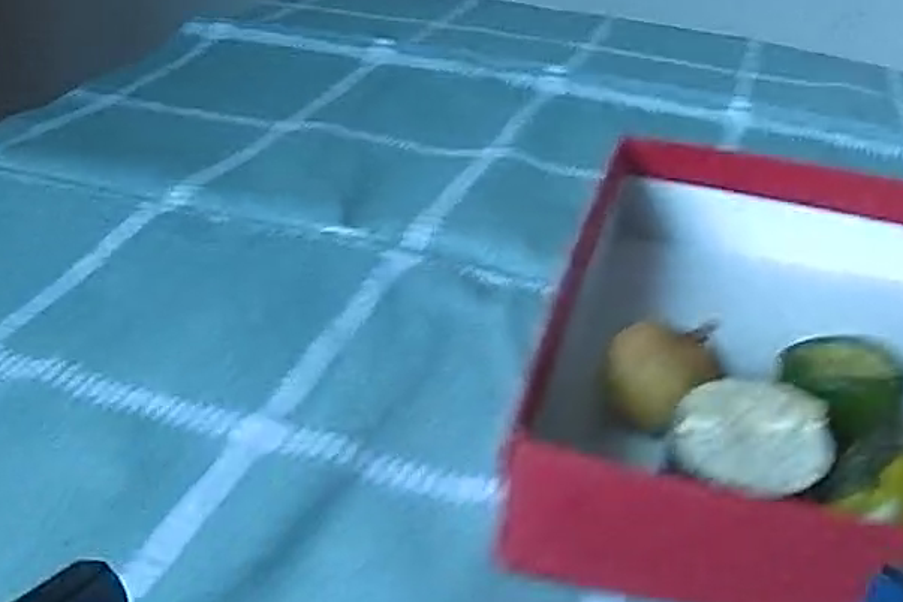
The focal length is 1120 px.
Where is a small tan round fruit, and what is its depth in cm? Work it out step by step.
Pixel: (659, 361)
Opposite edges: (611, 411), (693, 331)
Size in pixels = sqrt((693 - 611)**2 + (411 - 331)**2) = 115 px
True size ~ 2.8 cm
Depth = focal length * true size / size in pixels = 1120 * 2.8 / 115 = 27.3 cm
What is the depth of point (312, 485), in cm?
25.1
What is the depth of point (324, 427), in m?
0.27
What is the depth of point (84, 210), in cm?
37.1
